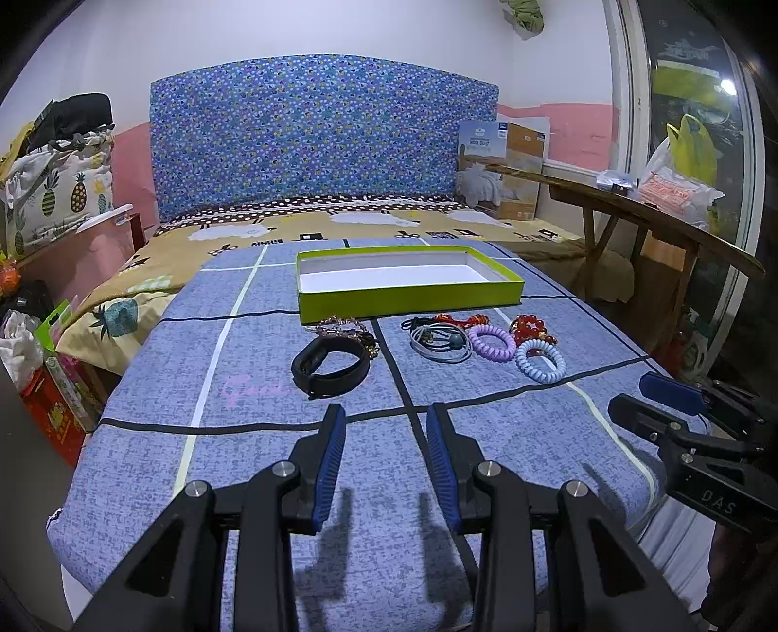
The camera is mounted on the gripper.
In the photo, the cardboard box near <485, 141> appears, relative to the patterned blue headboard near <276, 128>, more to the right.
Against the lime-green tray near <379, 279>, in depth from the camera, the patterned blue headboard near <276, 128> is farther.
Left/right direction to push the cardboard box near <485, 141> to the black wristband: left.
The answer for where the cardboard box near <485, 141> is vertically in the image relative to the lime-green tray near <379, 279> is up.
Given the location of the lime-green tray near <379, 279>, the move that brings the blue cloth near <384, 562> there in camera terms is 0.7 cm to the left, 18.4 cm up and 29.2 cm forward.
